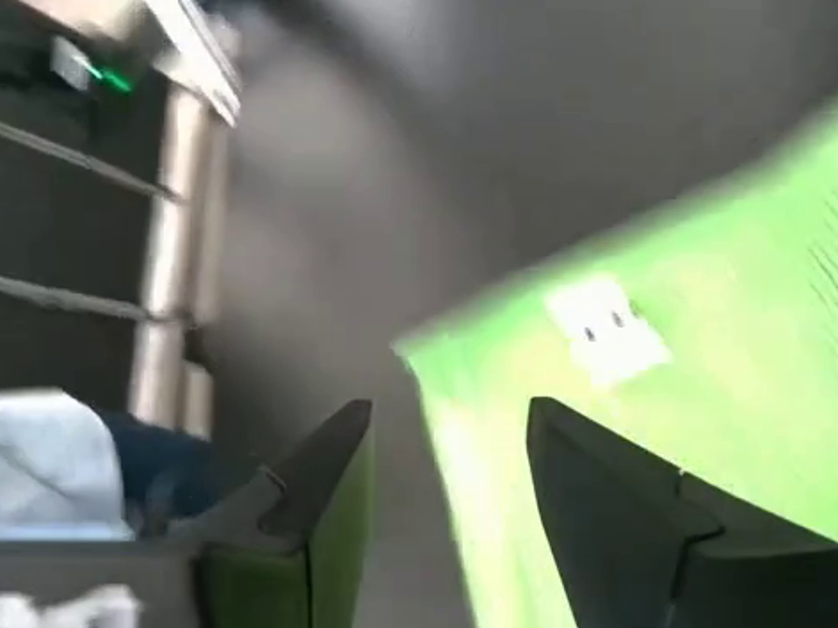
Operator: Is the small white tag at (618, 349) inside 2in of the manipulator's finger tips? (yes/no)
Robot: no
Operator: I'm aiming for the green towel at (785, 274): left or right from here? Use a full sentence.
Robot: Measured against the claw, the green towel at (785, 274) lies right.
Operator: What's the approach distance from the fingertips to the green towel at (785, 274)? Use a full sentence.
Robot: The remaining forward travel before the fingers are even with the green towel at (785, 274) is 47mm.
